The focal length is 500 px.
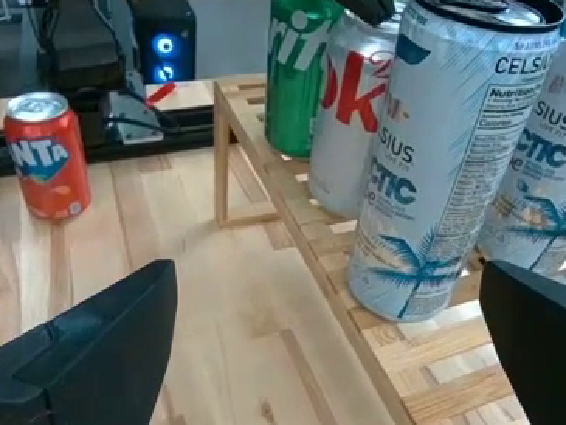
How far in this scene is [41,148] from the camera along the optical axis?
0.470 m

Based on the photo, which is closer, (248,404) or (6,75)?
(248,404)

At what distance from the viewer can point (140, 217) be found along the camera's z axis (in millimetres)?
548

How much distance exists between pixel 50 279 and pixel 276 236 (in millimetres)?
224

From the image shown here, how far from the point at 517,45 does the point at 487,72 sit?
12mm

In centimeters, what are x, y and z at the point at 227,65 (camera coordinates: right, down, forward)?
(-29.9, -78.7, 269.5)

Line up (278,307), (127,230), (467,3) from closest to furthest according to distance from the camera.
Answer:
(467,3) < (278,307) < (127,230)

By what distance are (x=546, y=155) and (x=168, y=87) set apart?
0.617m

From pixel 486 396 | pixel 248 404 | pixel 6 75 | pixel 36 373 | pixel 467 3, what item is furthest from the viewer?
pixel 6 75

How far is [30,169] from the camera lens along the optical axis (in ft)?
1.585

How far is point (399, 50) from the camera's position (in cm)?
18.9

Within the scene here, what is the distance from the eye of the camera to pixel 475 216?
8.47 inches

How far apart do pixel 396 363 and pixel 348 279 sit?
0.167 feet

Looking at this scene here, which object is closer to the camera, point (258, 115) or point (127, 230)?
point (258, 115)

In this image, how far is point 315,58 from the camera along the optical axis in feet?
1.002

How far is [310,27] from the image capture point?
0.964ft

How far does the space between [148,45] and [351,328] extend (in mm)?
1871

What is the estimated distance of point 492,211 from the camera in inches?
11.24

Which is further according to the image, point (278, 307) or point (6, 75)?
point (6, 75)

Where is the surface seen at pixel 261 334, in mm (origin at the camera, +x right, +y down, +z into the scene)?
(-19, 107, 449)

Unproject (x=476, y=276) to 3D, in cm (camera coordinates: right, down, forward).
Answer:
(11.3, 3.7, 29.1)

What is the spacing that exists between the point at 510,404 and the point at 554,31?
0.163 meters

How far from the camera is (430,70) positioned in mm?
176
